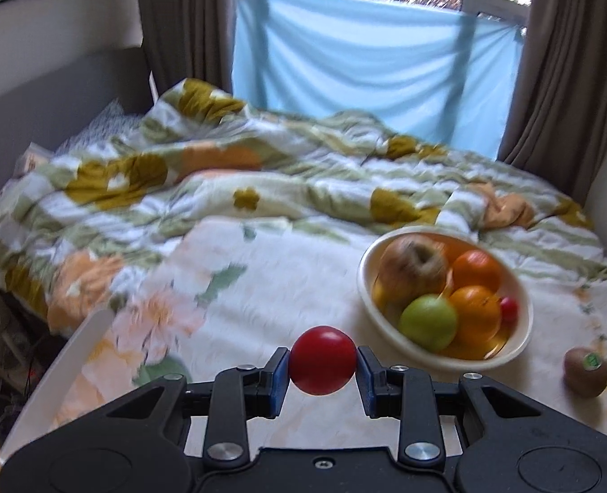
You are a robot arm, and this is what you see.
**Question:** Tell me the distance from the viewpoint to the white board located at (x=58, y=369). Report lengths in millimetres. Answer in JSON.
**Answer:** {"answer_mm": 223}

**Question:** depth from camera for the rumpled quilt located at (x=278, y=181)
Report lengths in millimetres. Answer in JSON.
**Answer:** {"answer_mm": 809}

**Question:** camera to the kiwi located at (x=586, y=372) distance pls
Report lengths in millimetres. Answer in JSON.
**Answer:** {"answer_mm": 222}

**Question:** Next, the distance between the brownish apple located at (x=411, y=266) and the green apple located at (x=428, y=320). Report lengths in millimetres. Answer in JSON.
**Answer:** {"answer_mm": 54}

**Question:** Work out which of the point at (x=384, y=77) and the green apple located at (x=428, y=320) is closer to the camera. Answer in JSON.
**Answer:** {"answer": "green apple located at (x=428, y=320)"}

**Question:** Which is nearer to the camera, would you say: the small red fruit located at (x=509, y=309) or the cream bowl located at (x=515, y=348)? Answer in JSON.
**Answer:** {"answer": "cream bowl"}

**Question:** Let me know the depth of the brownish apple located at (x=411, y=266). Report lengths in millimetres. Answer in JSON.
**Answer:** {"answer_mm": 291}

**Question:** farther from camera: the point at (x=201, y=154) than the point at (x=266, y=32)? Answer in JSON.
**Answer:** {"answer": false}

